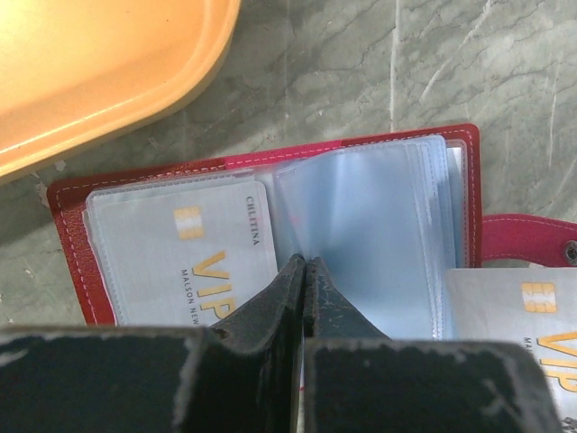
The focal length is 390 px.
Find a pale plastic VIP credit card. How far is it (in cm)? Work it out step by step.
Position in the image: (182, 243)
Opposite edges: (99, 263), (273, 247)
Apparent size = √((273 - 99)² + (263 - 247)²) = 175 px
Actual size ≈ 6.0 cm
Depth = focal length × actual size / apparent size = 390 × 6.0 / 175 = 13.4 cm
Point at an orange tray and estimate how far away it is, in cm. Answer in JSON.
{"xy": [65, 71], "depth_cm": 12.0}
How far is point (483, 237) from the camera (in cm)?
17.2
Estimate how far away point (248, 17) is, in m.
0.131
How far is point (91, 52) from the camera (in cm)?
12.0
